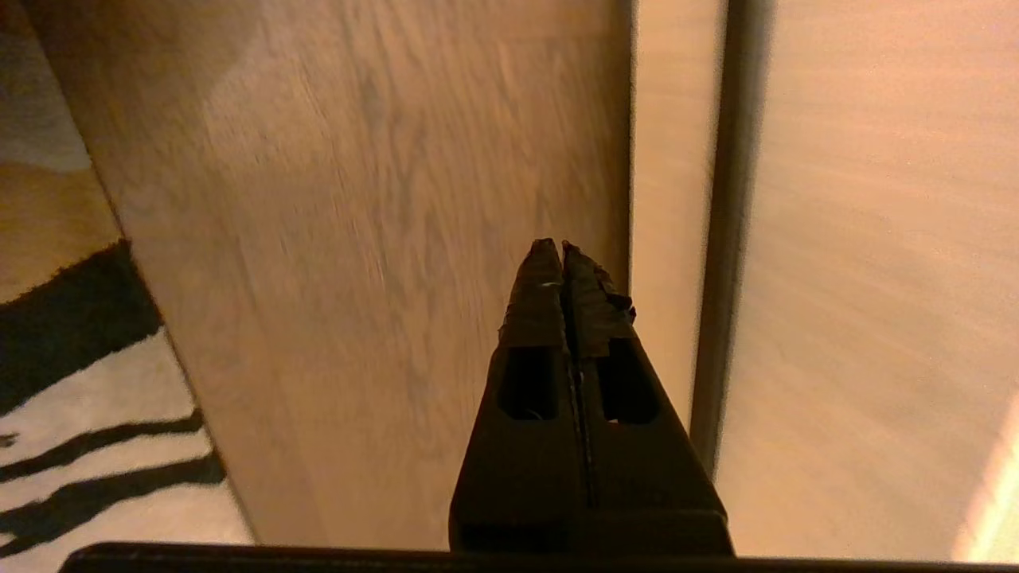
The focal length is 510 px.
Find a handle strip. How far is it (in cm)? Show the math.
Location: (720, 238)
Edge pixels: (707, 237), (745, 240)
Size in the image = √((745 - 707)² + (240 - 237)²) = 38 px
Actual size ≈ 2.4 cm
Depth = focal length × actual size / size in the image = 510 × 2.4 / 38 = 32.2 cm
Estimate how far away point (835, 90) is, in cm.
21.9
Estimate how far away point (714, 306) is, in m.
0.324
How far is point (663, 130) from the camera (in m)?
0.378
